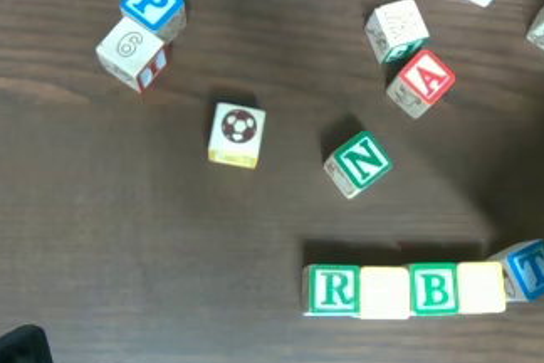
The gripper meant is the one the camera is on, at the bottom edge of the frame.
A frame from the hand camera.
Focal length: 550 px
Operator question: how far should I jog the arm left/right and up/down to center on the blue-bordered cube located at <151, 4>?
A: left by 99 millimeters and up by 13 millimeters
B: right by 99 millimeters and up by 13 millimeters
A: left by 99 millimeters and up by 13 millimeters
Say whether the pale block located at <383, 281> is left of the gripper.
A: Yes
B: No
B: No
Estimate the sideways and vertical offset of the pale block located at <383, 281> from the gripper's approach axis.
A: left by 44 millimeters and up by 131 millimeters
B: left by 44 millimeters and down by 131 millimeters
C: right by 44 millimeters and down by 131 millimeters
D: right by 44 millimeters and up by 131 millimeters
C: right by 44 millimeters and down by 131 millimeters
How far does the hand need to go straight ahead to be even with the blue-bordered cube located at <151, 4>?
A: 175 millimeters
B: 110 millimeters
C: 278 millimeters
C: 278 millimeters
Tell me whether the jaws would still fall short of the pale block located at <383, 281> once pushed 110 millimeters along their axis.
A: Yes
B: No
A: Yes
